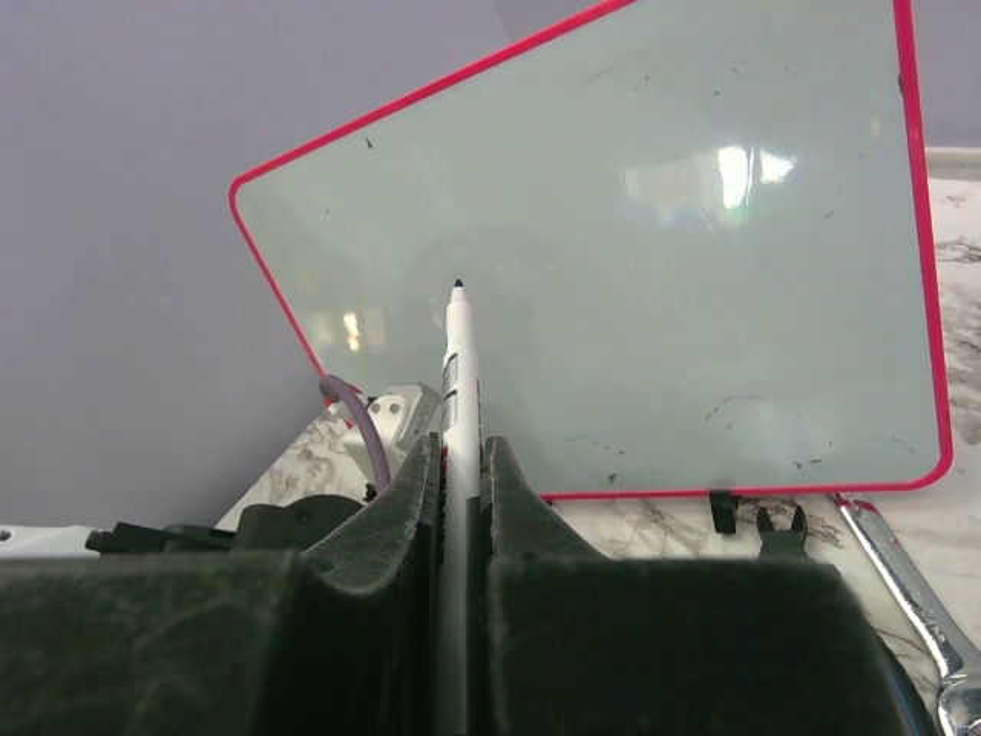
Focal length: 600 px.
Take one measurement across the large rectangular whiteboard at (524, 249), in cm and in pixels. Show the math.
Physical size: about 41.8 cm
Endpoints: (258, 257), (931, 239)
Apparent size = sqrt((931 - 258)^2 + (257 - 239)^2) = 673 px
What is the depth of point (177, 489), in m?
0.712
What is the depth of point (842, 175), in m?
0.268
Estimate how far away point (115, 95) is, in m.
0.565
